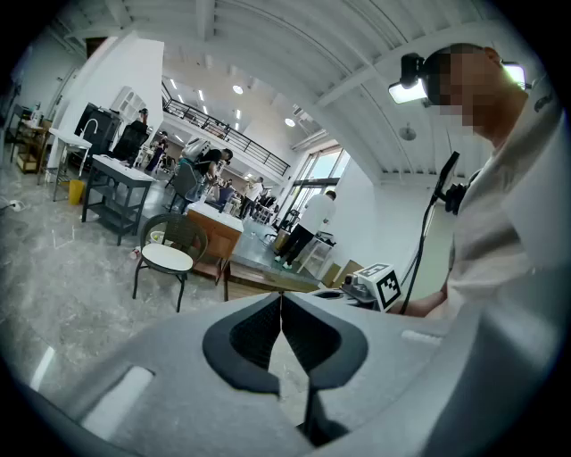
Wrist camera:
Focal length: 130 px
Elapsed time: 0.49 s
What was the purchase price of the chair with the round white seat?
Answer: The photo cannot show its price.
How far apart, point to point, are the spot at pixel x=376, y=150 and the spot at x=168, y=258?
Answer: 3.30 meters
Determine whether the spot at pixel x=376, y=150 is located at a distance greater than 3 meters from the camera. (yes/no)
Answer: no
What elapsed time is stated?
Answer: The stated elapsed time is 0.49 s.
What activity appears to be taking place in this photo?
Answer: A person appears to be operating or demonstrating a gripper device in a workshop while others work in the background.
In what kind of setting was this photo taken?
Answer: A large indoor workshop-like space.
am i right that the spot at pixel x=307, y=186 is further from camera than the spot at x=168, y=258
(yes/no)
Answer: yes
